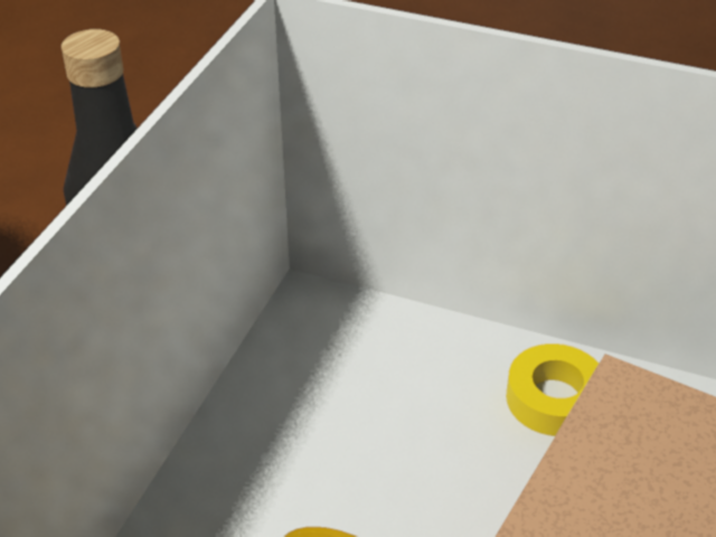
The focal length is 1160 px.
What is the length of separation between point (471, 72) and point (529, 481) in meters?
0.23

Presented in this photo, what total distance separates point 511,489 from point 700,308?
16.3cm

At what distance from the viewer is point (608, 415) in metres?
0.63

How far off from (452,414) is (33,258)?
1.018 feet

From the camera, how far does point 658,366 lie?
0.75 meters

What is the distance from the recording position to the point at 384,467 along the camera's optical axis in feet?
2.27

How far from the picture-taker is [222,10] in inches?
43.40

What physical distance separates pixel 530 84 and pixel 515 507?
23.6 cm

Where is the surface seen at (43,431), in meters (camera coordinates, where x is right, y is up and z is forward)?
(-0.149, -0.077, 0.548)

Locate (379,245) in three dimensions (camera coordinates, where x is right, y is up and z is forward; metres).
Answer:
(0.015, 0.015, 0.777)

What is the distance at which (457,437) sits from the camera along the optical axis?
707 millimetres

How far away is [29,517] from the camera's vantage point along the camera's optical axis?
21.90 inches

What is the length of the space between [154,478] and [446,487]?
0.17m

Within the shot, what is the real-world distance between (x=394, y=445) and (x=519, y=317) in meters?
0.13

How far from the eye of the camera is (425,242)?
0.76m

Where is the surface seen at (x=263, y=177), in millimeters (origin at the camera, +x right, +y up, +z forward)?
(-60, 58, 734)

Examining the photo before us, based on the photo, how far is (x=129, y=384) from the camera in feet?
2.05

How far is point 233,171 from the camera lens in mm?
687
